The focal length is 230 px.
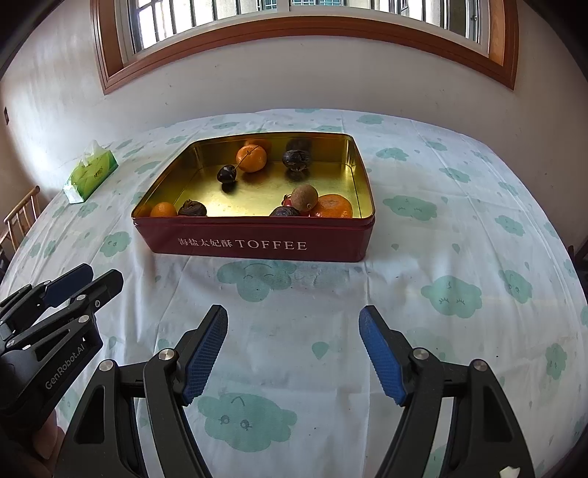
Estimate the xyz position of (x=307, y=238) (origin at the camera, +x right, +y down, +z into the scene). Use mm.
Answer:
(12, -9, 181)

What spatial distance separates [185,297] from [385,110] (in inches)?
27.50

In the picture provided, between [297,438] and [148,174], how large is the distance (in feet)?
1.464

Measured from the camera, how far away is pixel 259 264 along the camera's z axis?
204 millimetres

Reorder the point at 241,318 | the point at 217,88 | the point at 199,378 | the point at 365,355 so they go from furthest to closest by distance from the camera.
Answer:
1. the point at 217,88
2. the point at 241,318
3. the point at 365,355
4. the point at 199,378

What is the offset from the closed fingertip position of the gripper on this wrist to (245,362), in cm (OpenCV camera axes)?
(-3.6, 4.5, 1.8)

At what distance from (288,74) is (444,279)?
2.145 ft

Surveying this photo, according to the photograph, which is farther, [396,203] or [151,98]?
[151,98]

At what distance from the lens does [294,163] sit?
0.916ft

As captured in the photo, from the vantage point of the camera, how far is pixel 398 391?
0.060 m

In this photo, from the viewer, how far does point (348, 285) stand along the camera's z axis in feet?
0.602

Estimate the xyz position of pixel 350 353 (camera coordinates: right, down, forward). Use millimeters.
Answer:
(41, 75, 147)

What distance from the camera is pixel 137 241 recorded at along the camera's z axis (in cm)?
23.2

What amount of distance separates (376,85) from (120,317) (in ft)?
2.476

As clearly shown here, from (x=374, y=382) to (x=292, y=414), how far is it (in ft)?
0.198

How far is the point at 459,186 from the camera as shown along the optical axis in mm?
278

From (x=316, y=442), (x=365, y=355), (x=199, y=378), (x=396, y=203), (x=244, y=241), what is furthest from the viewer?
(x=396, y=203)

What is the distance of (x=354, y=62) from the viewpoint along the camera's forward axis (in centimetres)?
45.7

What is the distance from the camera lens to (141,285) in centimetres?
19.1

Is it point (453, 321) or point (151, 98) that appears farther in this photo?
point (151, 98)

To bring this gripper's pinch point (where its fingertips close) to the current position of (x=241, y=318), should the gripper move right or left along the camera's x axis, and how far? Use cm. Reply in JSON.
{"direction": "left", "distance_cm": 4.2}

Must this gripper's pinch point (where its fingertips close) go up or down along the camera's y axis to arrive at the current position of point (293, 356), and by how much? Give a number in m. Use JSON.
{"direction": "down", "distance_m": 0.039}

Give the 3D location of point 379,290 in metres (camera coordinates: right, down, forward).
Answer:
(0.073, 0.034, 0.178)

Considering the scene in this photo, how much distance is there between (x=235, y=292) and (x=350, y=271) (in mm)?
100

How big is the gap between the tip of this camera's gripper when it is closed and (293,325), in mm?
41

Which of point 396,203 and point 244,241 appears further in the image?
point 396,203

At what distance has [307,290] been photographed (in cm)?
18.3
